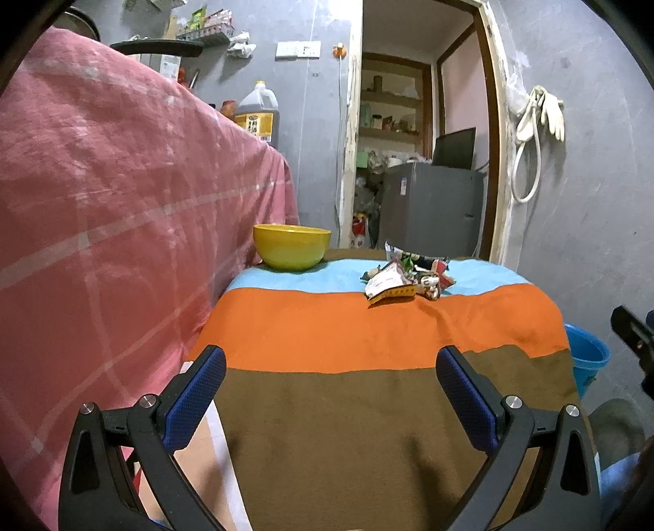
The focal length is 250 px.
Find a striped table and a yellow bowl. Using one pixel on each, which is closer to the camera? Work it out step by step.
Striped table: pixel (335, 331), depth: about 23.9 cm
Yellow bowl: pixel (291, 247), depth: about 38.2 cm
Depths: 23.9 < 38.2
Answer: striped table
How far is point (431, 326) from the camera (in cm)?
24.9
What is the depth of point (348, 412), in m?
0.15
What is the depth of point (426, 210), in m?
1.24
